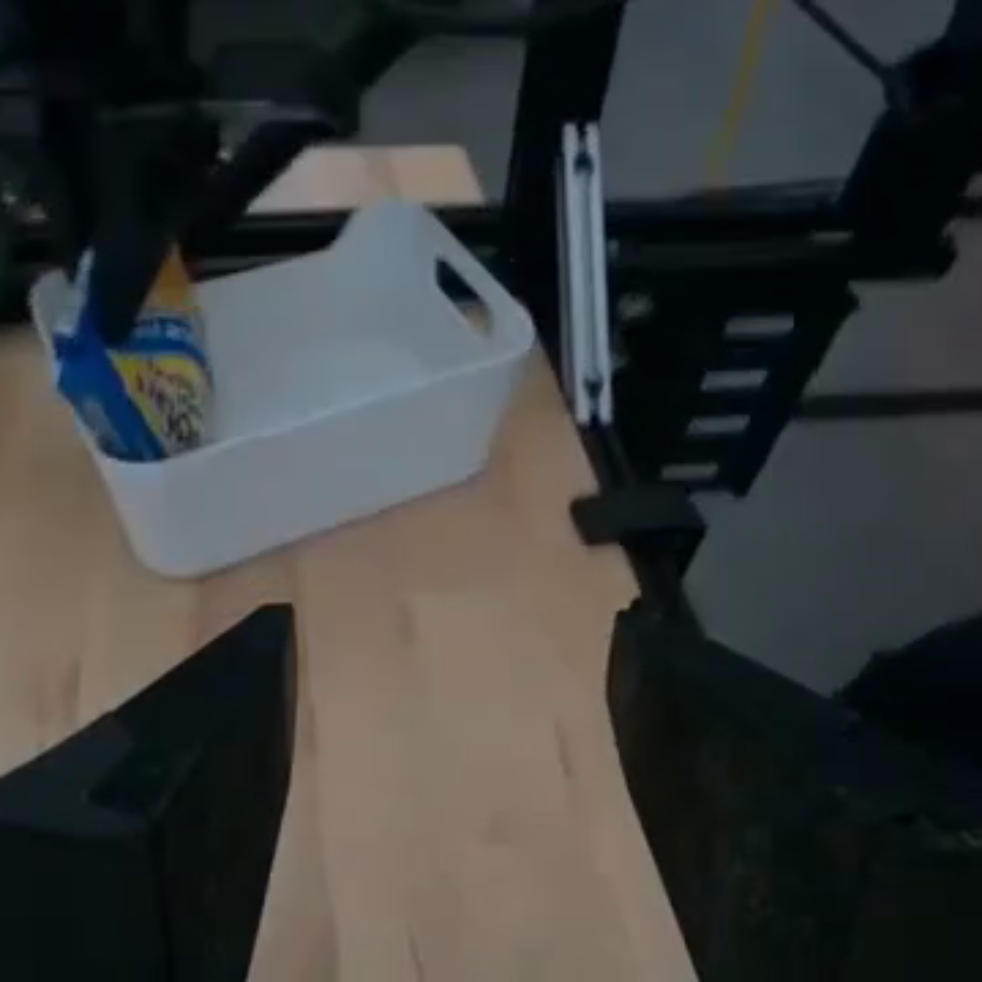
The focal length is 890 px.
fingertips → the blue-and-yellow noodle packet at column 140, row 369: 27.6 cm.
